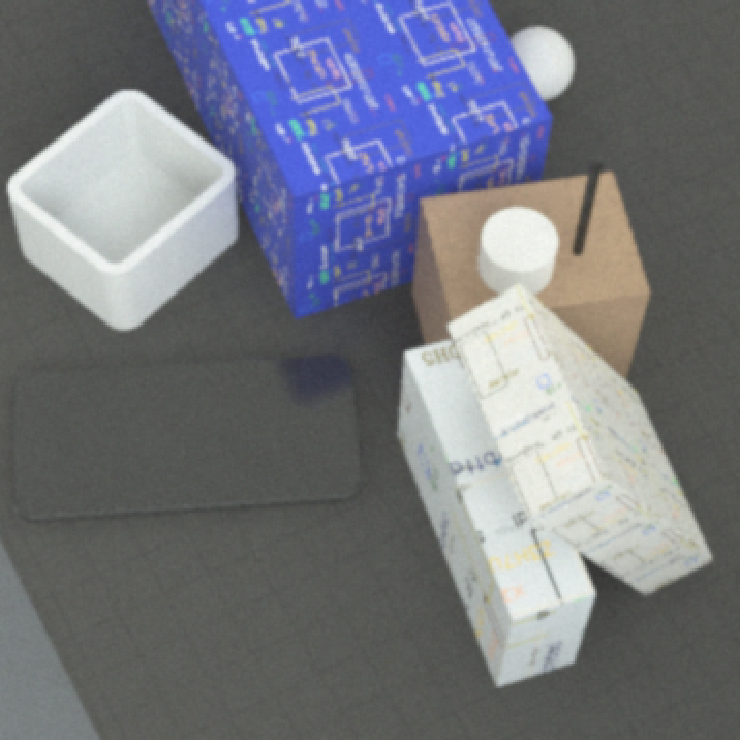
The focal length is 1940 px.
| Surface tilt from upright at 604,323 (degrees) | 0 |
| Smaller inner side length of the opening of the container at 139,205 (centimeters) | 6.4 |
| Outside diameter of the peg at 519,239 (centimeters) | 3.3 |
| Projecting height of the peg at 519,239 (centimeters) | 2.1 |
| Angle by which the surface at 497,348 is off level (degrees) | 30 |
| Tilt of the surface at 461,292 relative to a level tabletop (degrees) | 0 |
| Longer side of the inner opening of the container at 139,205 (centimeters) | 7.3 |
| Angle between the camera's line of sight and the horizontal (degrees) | 60 |
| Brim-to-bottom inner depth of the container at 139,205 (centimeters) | 4.3 |
